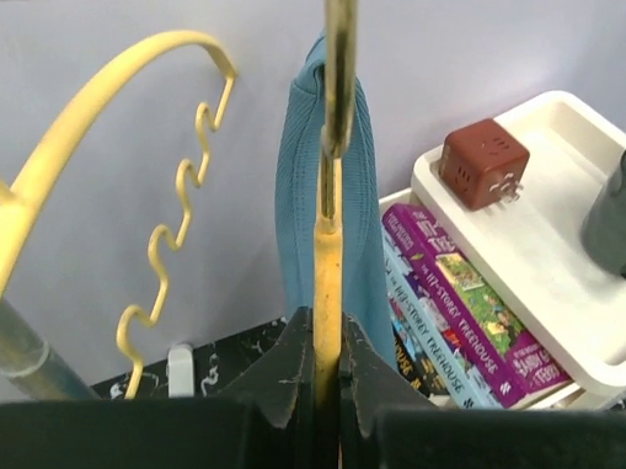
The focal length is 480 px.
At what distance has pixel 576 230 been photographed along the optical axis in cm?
42.6

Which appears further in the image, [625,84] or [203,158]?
[625,84]

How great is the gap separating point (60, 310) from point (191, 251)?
0.455 ft

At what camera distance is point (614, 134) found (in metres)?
0.451

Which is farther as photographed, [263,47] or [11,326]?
[263,47]

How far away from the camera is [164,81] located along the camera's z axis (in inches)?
13.55

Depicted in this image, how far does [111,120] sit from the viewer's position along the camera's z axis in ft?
1.152

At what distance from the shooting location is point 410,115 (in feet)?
1.517

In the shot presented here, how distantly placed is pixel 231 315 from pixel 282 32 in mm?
364

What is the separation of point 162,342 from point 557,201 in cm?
47.4

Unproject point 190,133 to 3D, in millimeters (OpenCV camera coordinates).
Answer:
(-96, -79, 384)

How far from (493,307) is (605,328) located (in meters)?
0.088

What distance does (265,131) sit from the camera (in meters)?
0.412

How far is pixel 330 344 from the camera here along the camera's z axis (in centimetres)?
10.5

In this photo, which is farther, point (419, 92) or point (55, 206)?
point (419, 92)

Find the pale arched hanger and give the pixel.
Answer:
(90, 117)

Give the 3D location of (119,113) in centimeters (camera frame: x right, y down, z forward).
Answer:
(-13.7, -8.5, 34.9)

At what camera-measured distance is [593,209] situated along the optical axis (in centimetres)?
39.9
